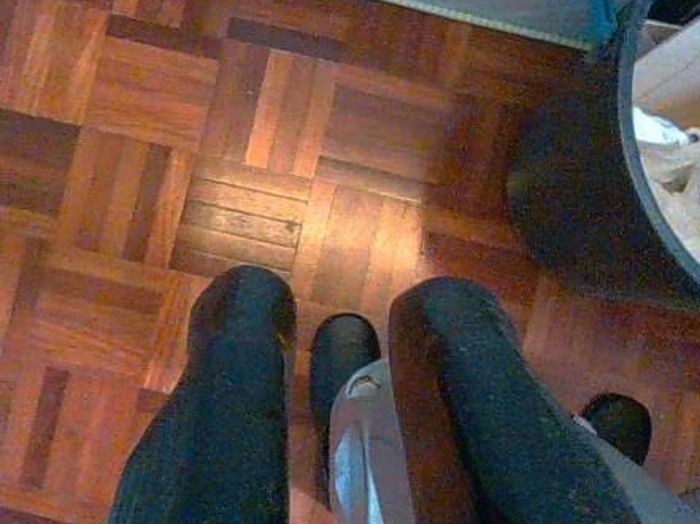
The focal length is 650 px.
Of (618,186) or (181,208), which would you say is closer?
(618,186)

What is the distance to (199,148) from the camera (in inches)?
25.99

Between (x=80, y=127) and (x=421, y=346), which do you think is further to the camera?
(x=80, y=127)

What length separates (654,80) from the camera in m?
0.541

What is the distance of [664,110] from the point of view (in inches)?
21.98

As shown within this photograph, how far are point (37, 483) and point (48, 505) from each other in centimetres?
2.5

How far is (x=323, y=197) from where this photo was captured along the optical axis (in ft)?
2.191

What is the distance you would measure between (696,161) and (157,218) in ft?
1.606

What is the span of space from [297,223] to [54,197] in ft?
0.826

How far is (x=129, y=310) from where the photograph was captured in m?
0.642

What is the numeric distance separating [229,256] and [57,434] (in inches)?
9.81

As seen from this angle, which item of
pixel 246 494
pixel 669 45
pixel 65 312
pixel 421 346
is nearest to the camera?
pixel 246 494

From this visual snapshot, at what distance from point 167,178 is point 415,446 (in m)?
0.610

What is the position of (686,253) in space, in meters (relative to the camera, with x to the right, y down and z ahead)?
(0.193, -0.005, 0.388)

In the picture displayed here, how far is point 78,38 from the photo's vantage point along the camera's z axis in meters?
0.660

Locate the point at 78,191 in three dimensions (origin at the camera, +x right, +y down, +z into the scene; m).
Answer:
(-0.280, -0.073, 0.648)

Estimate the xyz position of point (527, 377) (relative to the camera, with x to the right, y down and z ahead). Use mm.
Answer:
(20, 13, 76)

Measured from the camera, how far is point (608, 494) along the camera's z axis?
62 mm

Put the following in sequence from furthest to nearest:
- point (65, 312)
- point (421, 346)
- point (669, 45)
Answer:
point (65, 312)
point (669, 45)
point (421, 346)

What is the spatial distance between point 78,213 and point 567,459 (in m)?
0.658

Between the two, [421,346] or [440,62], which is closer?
[421,346]

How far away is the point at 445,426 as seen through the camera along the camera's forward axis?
2.81 inches

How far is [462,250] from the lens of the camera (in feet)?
2.225
